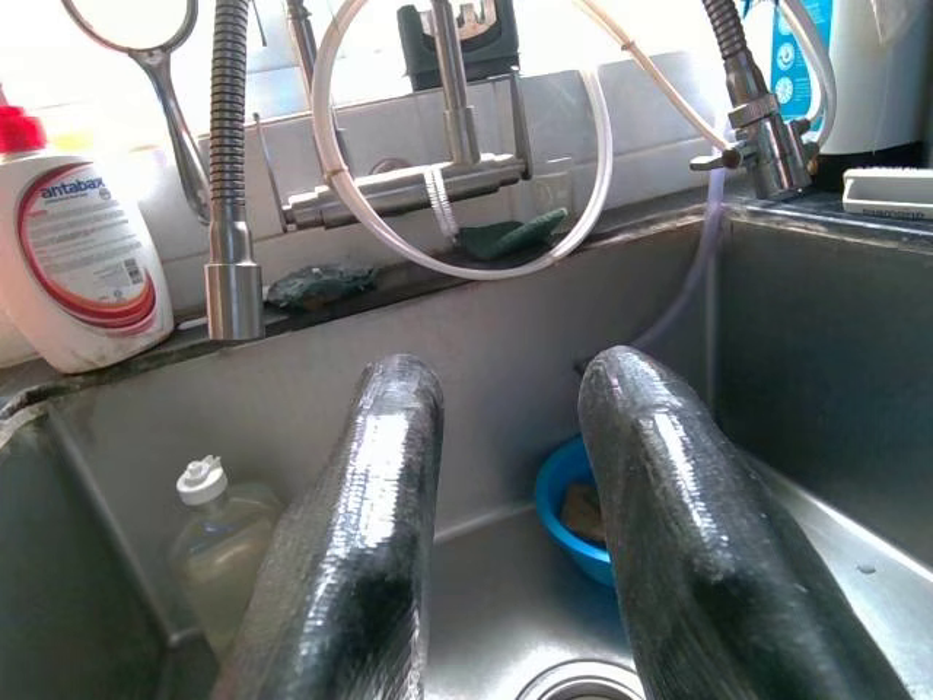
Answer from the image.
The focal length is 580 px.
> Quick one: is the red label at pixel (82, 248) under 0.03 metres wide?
Nope
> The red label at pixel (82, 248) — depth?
0.351 metres
